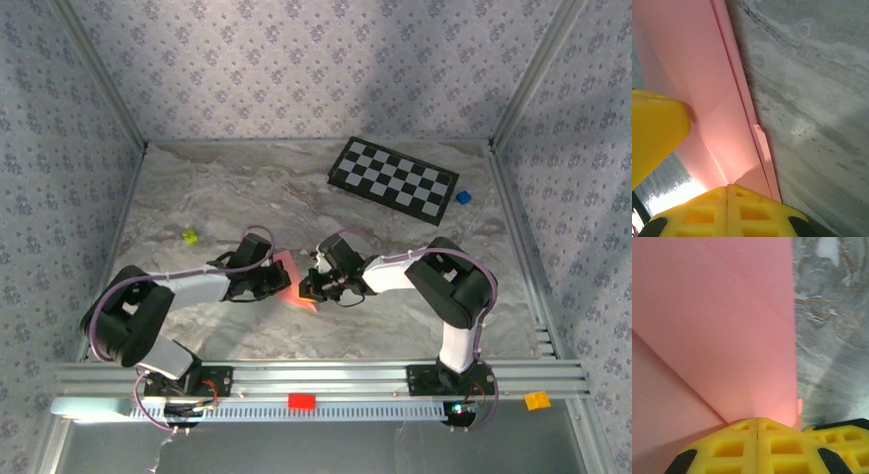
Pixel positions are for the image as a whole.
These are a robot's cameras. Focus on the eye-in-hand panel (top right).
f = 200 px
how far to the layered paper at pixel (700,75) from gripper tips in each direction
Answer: left: 12 millimeters, up: 53 millimeters, forward: 16 millimeters
